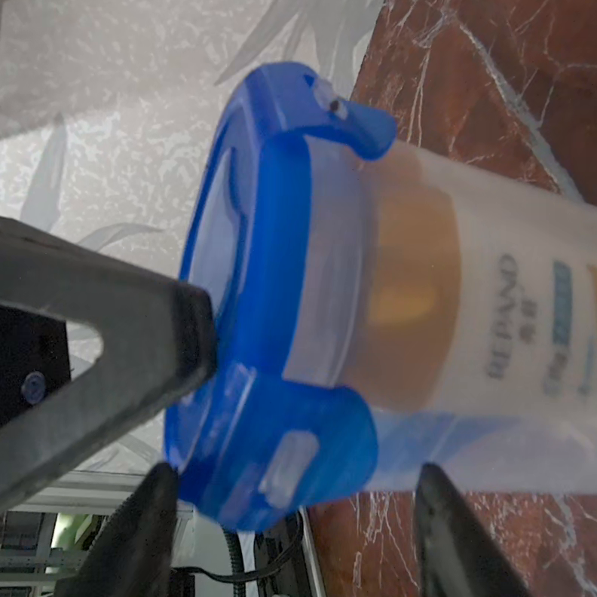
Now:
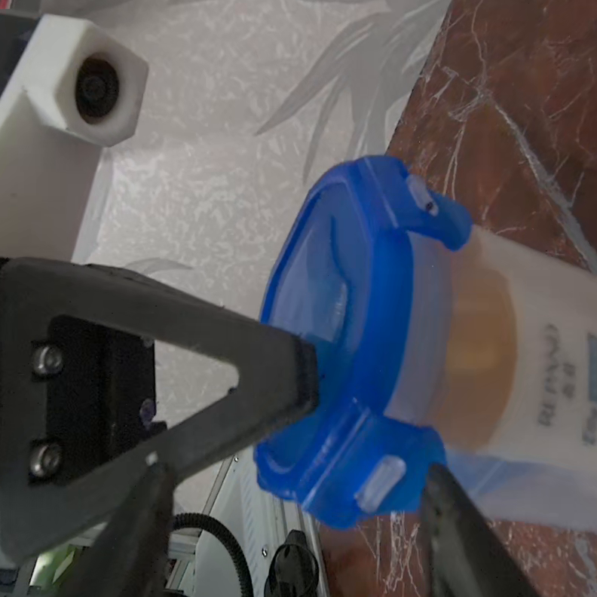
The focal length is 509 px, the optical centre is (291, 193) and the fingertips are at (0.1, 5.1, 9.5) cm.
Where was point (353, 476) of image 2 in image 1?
[251, 462]
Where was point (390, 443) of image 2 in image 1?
[296, 415]
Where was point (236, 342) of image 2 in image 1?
[98, 299]
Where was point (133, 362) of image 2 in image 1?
[5, 330]
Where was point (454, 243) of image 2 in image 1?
[370, 151]
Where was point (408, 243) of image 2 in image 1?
[306, 151]
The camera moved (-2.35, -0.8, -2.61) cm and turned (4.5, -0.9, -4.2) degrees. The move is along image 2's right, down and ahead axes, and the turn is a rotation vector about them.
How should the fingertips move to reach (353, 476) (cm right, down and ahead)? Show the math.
Same point in image 1: (251, 462)
Lens distortion: small
Corrected for the turn = (251, 462) rotated by (-4.5, 0.9, 4.2) degrees = (235, 511)
Disparity in x = 235 − 353 = -118 px
Pixels from centre = 235 − 291 = -56 px
Depth = (focal length × move right − pixels from centre × move ahead) ÷ disparity = (509 × (-2.35) − (-56) × (-2.61)) ÷ (-118) = (-1196.15 − 146.16) ÷ (-118) = -1342.31 ÷ (-118) = 11.4 cm
Right of the camera ≈ 1.4 cm
Down from the camera ≈ 5.9 cm
Offset = (right, down, depth) − fingertips = (1.4, 5.9, 11.4) − (0.1, 5.1, 9.5) = (1.3, 0.8, 1.9) cm
Between the fingers? maybe
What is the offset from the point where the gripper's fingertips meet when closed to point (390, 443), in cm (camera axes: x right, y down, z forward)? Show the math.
Same point in image 1: (296, 415)
Lens distortion: small
Corrected for the turn = (296, 415) rotated by (-4.5, 0.9, 4.2) degrees = (286, 464)
Disparity in x = 286 − 390 = -104 px
Pixels from centre = 286 − 291 = -5 px
Depth = (focal length × move right − pixels from centre × move ahead) ÷ disparity = (509 × (-2.35) − (-5) × (-2.61)) ÷ (-104) = (-1196.15 − 13.05) ÷ (-104) = -1209.2 ÷ (-104) = 11.6 cm
Right of the camera ≈ 2.3 cm
Down from the camera ≈ 5.3 cm
Offset = (right, down, depth) − fingertips = (2.3, 5.3, 11.6) − (0.1, 5.1, 9.5) = (2.2, 0.2, 2.1) cm
Between the fingers? no
